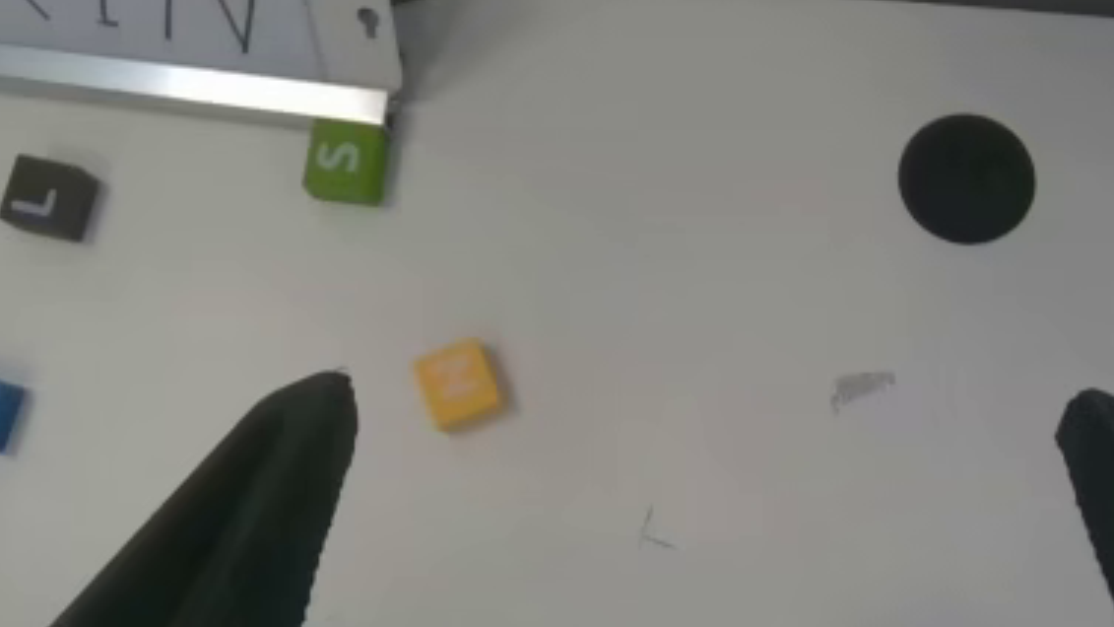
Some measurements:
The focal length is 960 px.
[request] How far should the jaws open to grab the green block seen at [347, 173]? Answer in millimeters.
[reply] 32 millimeters
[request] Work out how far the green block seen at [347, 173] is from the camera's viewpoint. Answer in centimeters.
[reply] 40.2 centimeters
